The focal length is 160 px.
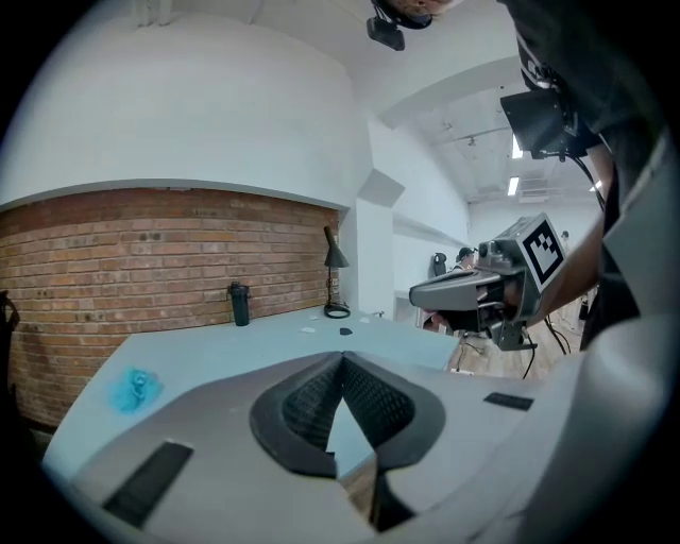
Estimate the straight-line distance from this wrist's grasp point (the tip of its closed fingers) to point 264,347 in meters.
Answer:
0.539

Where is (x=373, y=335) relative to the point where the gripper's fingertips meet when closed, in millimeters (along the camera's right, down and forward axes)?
(134, 214, 512)

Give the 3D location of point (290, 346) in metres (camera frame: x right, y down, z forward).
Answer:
(-0.174, 0.278, 0.533)

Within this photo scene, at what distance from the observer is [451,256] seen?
3.170 meters

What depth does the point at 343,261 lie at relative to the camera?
33.28 inches

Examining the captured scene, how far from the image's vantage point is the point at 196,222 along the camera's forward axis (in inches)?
23.27

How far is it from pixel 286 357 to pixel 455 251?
4.374 m

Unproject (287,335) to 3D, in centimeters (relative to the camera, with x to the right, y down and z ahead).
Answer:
(-21.3, 27.2, 62.3)

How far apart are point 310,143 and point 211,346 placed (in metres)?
1.131

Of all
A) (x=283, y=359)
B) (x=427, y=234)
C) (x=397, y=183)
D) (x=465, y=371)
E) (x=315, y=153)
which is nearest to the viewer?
(x=283, y=359)

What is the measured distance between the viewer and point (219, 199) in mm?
650

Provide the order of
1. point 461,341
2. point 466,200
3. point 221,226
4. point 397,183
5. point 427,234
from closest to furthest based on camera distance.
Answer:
point 221,226 < point 397,183 < point 461,341 < point 427,234 < point 466,200

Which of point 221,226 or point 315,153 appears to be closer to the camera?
point 221,226

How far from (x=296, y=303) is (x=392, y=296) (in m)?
0.759

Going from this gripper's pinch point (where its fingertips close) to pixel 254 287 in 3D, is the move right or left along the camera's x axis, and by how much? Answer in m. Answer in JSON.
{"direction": "left", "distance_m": 0.453}

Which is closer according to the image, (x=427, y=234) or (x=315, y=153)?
(x=315, y=153)

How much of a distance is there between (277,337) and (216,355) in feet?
0.791

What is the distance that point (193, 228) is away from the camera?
58.8cm

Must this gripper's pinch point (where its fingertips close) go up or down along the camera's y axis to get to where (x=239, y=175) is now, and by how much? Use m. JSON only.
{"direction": "up", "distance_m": 0.479}

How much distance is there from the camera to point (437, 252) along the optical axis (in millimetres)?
2551

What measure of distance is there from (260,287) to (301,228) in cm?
41.8

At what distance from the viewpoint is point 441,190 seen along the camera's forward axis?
2.426 m

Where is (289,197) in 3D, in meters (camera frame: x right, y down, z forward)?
(-0.267, -0.397, 0.806)

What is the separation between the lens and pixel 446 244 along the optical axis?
2949 mm

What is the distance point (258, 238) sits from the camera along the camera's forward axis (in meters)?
0.795

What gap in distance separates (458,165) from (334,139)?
140.85 inches

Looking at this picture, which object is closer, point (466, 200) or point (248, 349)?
point (248, 349)
